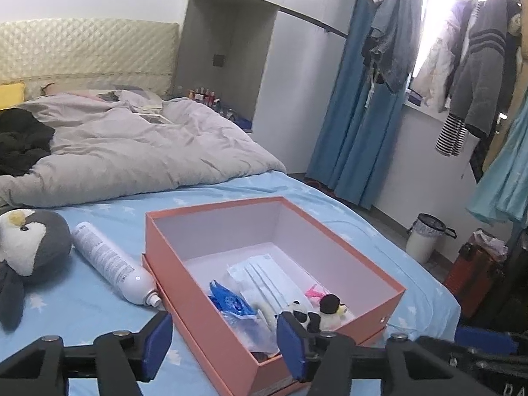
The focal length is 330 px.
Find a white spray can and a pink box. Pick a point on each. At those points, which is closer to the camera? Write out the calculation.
White spray can: at (131, 279), depth: about 49.7 cm
Pink box: at (193, 244), depth: about 62.1 cm
Depths: 49.7 < 62.1
Answer: white spray can
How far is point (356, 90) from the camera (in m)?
2.10
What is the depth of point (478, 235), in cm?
131.9
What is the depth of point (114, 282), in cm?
50.7
